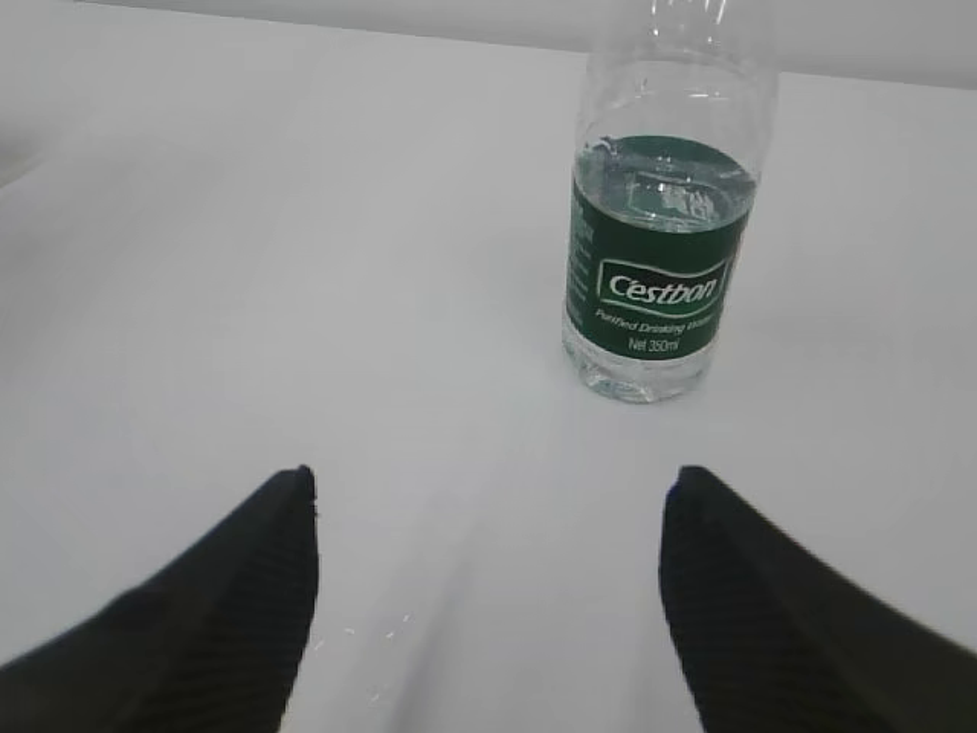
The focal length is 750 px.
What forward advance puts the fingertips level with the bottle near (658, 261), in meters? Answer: About 0.12 m.
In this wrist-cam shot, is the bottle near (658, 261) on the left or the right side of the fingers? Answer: right
